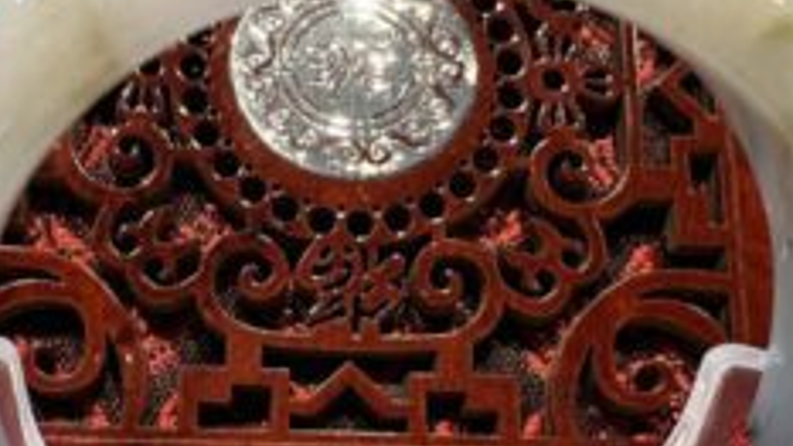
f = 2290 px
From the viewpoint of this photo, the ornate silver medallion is 21.8 centimeters away.
